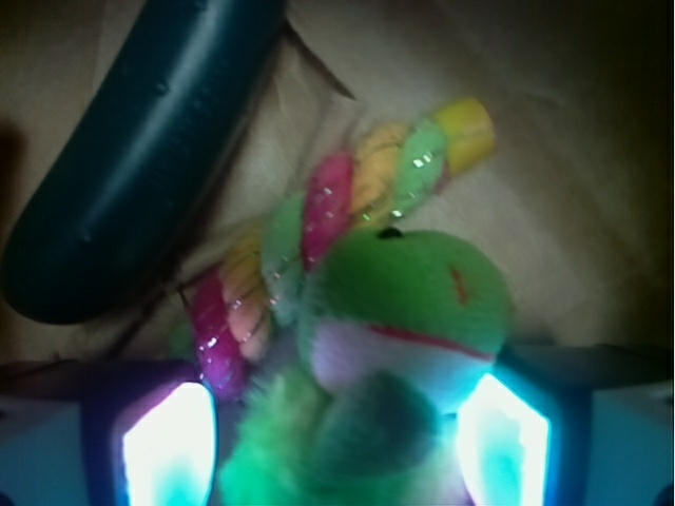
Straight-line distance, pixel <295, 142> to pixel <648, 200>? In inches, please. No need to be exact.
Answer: 3in
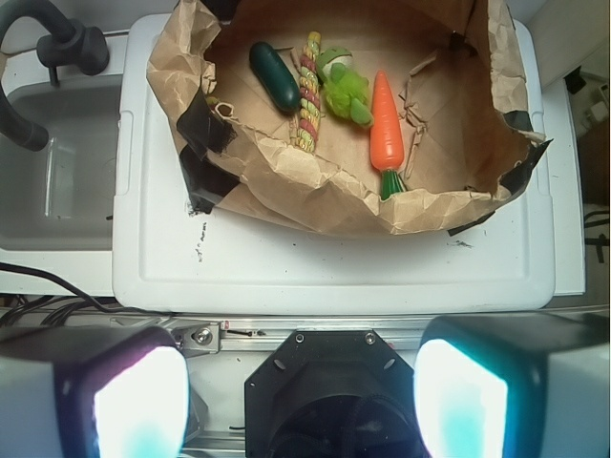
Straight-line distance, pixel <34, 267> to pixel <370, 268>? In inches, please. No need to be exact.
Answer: 14in
